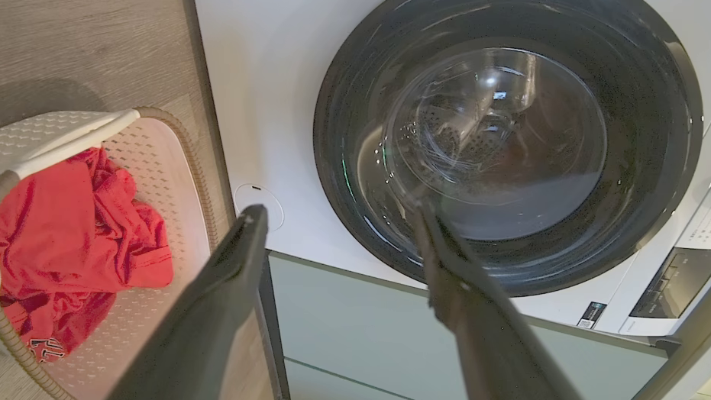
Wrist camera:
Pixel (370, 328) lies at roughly 88.7 cm from the camera.
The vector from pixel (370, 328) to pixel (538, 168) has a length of 54.1 cm.
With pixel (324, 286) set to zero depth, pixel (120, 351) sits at -39.9 cm.
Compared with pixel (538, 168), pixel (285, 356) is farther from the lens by 59.4 cm.
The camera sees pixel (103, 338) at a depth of 45.7 cm.
